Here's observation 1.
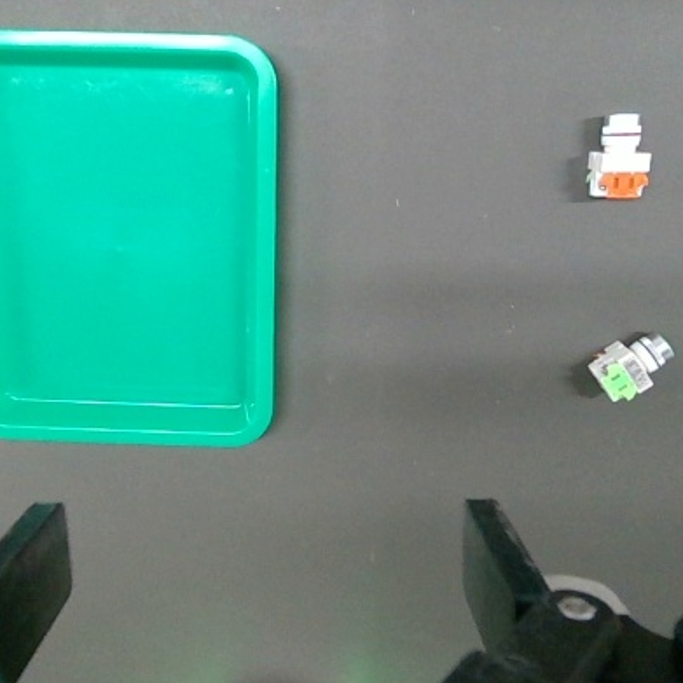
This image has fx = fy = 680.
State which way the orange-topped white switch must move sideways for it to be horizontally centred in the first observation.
Left
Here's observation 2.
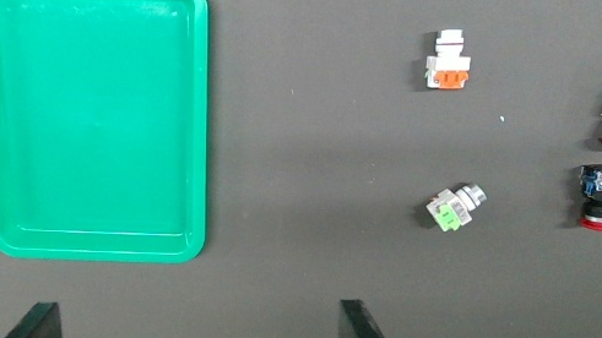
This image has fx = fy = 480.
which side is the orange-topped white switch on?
Right
